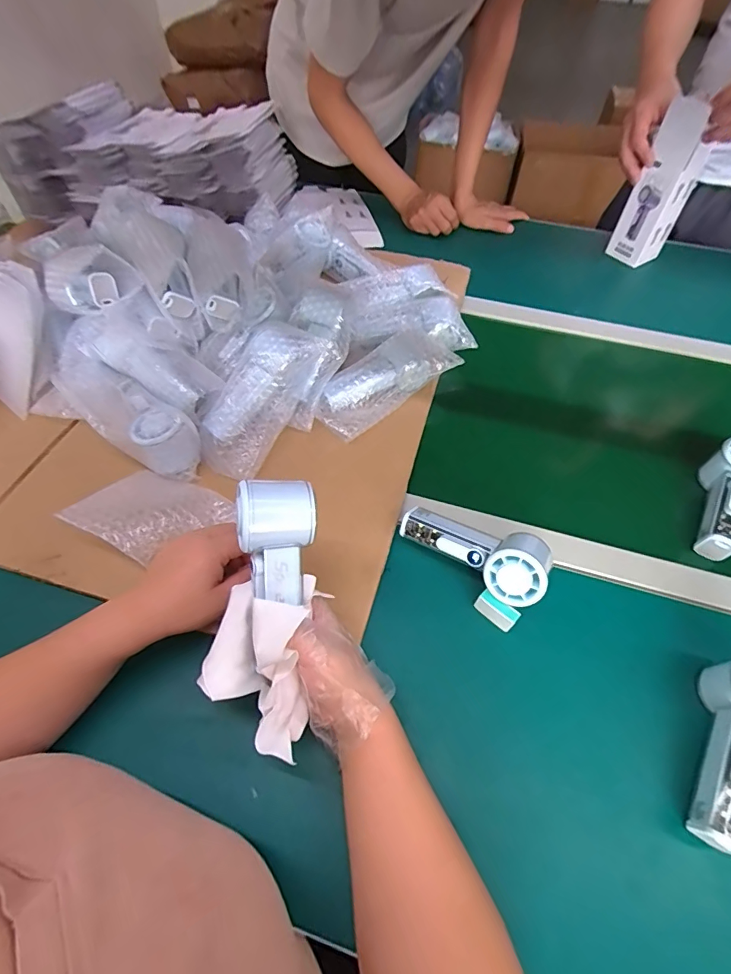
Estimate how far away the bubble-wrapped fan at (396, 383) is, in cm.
60.8
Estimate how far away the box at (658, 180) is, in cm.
79.8
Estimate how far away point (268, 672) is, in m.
0.308
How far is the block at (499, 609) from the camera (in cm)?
44.5
